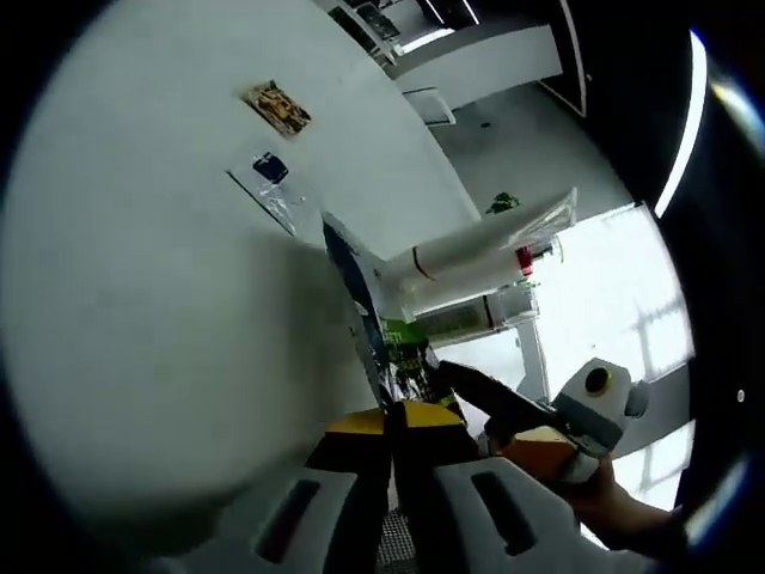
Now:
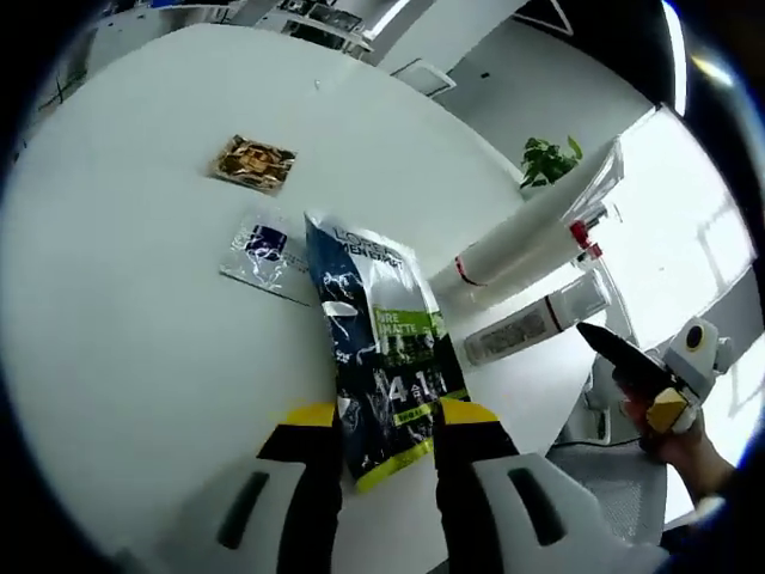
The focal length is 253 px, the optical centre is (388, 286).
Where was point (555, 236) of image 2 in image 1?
[501, 257]
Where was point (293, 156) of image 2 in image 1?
[309, 118]
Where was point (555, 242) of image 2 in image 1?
[499, 262]
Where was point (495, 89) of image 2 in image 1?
[490, 140]
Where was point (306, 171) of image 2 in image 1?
[316, 135]
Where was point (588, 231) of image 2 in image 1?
[532, 261]
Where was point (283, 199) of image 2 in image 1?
[293, 146]
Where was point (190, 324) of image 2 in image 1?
[186, 200]
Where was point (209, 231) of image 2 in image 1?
[230, 139]
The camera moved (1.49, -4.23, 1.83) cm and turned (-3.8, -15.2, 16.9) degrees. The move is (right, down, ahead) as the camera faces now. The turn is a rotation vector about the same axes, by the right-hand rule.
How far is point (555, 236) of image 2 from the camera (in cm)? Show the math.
Match in image 1: (501, 257)
Lens distortion: too large to triangulate
Depth by eye ~ 15.7 cm
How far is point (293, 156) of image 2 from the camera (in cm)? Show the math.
Match in image 1: (309, 118)
Lens distortion: too large to triangulate
Depth by eye ~ 19.7 cm
